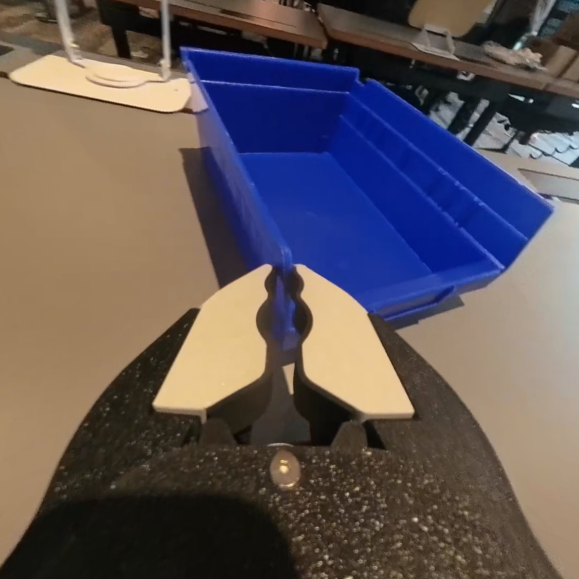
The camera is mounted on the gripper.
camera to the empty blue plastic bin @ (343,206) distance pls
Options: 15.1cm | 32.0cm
32.0cm
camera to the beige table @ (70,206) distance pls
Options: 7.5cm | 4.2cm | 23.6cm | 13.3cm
23.6cm
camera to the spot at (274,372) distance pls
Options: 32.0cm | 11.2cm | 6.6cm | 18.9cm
18.9cm
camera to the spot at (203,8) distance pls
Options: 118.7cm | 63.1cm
118.7cm
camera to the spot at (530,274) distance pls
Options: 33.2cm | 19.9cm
33.2cm
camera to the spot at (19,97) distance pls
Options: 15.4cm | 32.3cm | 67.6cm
32.3cm
